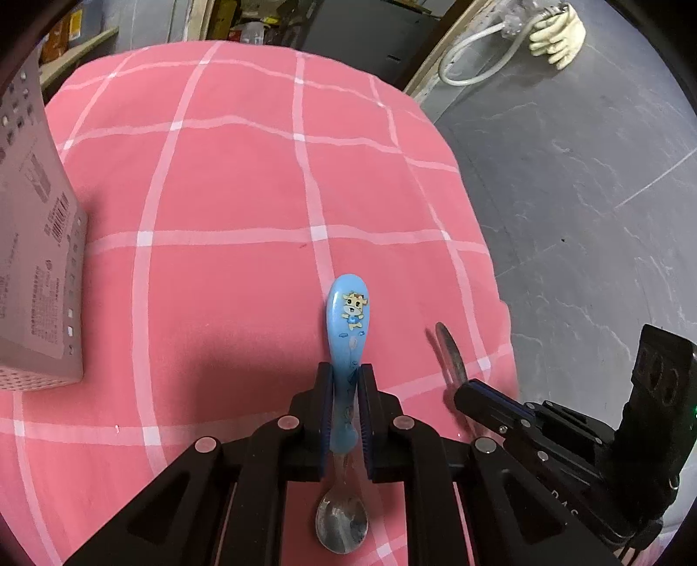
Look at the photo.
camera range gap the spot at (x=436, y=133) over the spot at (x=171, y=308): 17 centimeters
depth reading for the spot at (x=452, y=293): 19 centimeters
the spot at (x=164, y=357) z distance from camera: 10 centimeters
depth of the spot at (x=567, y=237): 43 centimeters
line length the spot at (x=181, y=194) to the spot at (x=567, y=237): 67 centimeters
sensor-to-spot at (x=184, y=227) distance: 13 centimeters
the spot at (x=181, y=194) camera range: 13 centimeters
